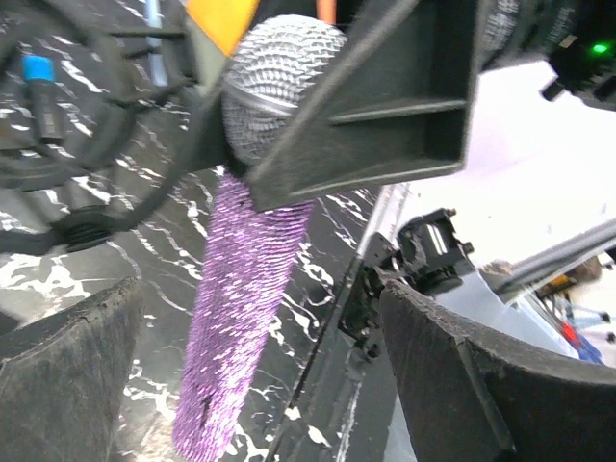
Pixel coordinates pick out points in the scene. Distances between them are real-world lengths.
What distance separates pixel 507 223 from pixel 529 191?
7.2 centimetres

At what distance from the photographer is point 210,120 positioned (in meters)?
0.148

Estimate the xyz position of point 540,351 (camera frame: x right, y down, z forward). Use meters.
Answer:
(0.046, 0.024, 0.087)

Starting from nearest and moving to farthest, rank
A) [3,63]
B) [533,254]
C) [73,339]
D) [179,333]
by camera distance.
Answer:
[73,339], [179,333], [3,63], [533,254]

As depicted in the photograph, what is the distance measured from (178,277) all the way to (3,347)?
1.103 feet

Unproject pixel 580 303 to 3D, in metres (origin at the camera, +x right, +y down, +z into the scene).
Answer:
(1.764, 0.474, 2.862)

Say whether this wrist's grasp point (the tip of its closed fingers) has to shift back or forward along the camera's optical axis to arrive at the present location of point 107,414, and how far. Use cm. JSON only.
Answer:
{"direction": "back", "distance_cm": 4.1}

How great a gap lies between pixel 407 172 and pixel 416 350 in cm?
6.3

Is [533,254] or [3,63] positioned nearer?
[3,63]

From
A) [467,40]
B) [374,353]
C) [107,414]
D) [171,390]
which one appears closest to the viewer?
[107,414]

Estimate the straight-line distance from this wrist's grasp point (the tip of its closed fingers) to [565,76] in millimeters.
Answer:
208

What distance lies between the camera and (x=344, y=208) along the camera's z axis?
25.29 inches

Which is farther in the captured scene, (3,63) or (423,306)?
(3,63)

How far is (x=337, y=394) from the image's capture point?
454 millimetres

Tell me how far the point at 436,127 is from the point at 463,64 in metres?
0.022

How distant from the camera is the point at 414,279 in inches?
19.87

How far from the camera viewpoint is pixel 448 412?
0.309 ft

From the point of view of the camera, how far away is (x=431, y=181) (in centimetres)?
77.7

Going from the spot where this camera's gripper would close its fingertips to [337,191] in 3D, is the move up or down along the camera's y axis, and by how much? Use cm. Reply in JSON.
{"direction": "up", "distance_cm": 3.2}

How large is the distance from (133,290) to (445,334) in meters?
0.094

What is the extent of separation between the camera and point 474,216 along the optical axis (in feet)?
2.578

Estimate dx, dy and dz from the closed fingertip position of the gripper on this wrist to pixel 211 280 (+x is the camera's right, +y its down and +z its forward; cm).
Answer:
(-2.4, 0.2, 2.8)

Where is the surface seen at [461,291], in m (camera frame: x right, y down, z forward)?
(0.259, 0.103, 0.735)

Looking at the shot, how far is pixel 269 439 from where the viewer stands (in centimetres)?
37.9

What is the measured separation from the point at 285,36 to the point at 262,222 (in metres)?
0.065

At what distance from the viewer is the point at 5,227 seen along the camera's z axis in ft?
1.057
